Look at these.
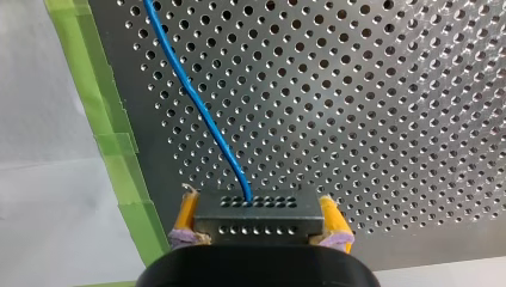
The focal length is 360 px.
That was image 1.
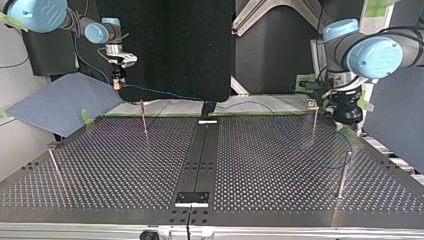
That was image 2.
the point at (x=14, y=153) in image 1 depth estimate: 41.8 centimetres
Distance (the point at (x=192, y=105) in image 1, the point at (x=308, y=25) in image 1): 13.6 centimetres
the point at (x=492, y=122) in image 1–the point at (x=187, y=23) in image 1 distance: 31.2 centimetres
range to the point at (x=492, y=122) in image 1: 35.9 centimetres
